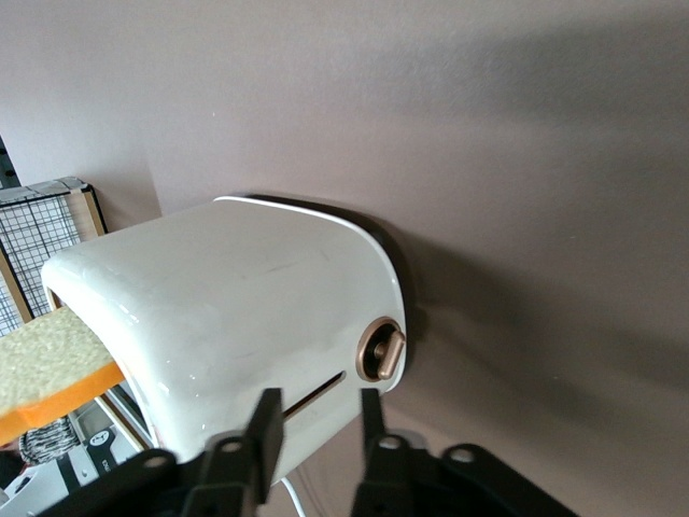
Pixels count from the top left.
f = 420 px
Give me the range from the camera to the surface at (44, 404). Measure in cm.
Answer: 20.3
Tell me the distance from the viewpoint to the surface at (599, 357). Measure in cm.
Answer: 19.9
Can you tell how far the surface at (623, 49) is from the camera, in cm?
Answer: 15.4
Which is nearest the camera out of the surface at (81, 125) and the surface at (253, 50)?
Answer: surface at (253, 50)
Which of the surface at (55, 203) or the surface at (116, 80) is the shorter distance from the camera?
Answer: surface at (116, 80)
